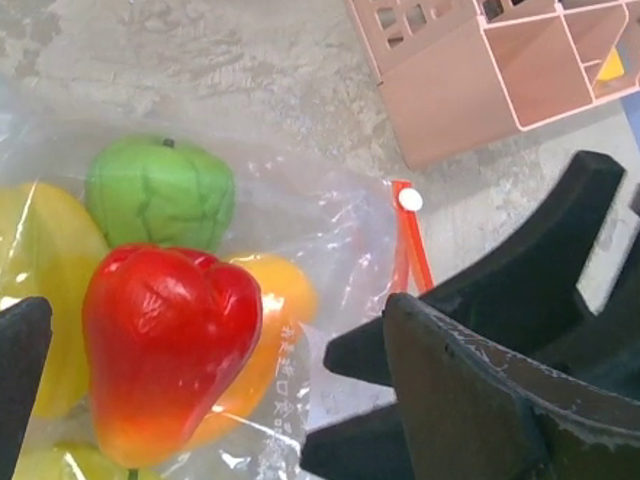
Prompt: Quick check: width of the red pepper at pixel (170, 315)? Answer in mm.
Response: 56

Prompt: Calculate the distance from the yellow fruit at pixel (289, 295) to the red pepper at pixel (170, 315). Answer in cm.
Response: 9.5

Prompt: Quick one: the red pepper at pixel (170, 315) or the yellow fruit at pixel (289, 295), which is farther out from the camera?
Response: yellow fruit

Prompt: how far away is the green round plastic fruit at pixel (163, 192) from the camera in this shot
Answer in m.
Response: 0.231

